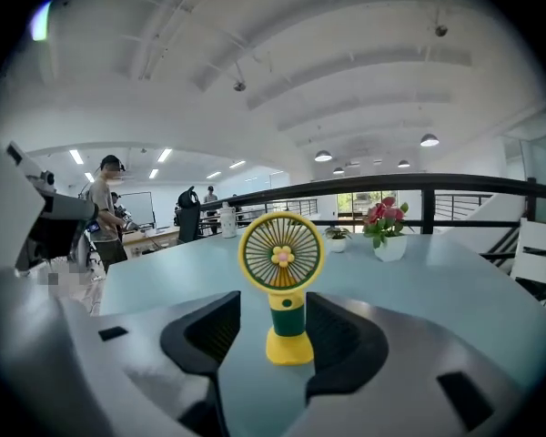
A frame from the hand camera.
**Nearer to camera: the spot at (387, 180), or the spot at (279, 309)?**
the spot at (279, 309)

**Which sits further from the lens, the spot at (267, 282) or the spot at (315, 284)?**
the spot at (315, 284)

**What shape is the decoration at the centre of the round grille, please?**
A flower

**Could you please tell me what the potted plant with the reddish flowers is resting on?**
The light blue table

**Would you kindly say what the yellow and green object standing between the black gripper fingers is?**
It is a small toy-like fan.

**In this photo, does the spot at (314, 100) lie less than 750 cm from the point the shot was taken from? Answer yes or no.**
yes

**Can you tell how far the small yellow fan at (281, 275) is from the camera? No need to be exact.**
~13 cm

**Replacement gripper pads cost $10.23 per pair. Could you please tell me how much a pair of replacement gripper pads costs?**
$10.23

